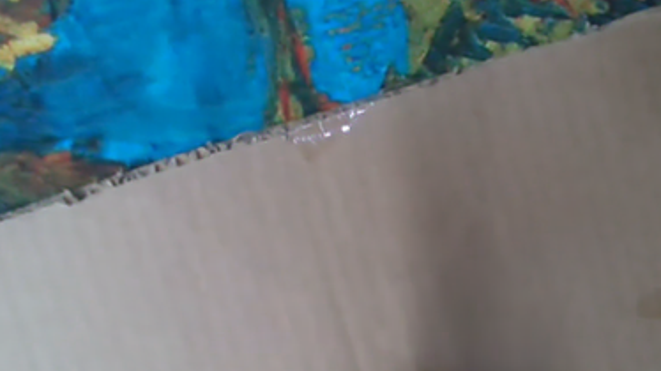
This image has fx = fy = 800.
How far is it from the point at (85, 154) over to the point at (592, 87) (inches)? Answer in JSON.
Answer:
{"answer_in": 7.2}
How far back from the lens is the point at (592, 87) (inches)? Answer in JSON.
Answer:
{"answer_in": 11.1}
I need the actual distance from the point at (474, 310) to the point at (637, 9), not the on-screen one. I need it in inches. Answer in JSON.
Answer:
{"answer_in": 4.9}
